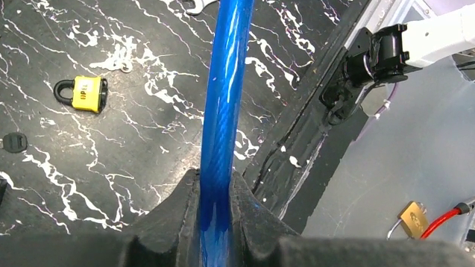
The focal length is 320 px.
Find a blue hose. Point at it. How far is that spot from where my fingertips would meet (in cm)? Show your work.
Where the fingertips would meet: at (214, 176), depth ≈ 14.9 cm
Blue hose: at (228, 48), depth ≈ 11.2 cm
Forward = object depth − fingertip depth = 11.2 − 14.9 = -3.7 cm
Right of the fingertips ≈ 0.6 cm
Down from the fingertips ≈ -4.9 cm
Distance = √(forward² + right² + down²) = √((-3.7)² + 0.6² + (-4.9)²) = 6.2 cm
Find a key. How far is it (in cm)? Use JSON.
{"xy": [13, 144], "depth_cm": 42.8}
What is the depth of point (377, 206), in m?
0.64
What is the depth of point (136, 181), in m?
0.48
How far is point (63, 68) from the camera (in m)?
0.46
